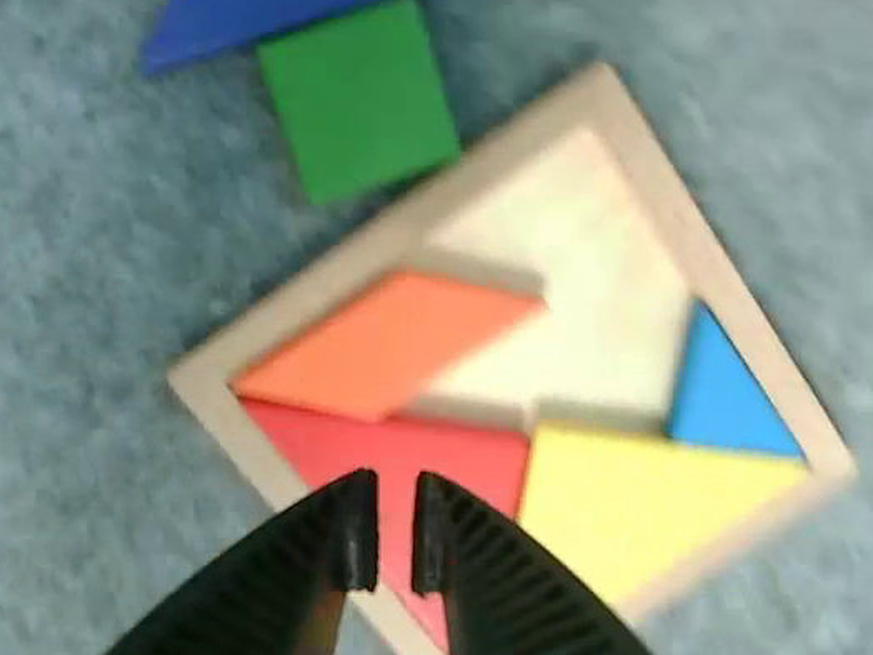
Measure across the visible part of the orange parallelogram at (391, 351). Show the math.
Actual span ≈ 2.7 cm
Endpoints: (355, 297), (419, 393)
Span in pixels = √((419 - 355)² + (393 - 297)²) = 115 px
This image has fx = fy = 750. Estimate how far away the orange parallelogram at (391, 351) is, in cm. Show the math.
Depth = focal length × actual span / span in pixels = 750 × 2.7 / 115 = 17.6 cm
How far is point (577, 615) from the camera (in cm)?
9.3
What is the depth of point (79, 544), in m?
0.18
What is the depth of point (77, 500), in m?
0.18
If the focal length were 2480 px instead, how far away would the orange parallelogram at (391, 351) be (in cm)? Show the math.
Depth = focal length × actual span / span in pixels = 2480 × 2.7 / 115 = 58.2 cm
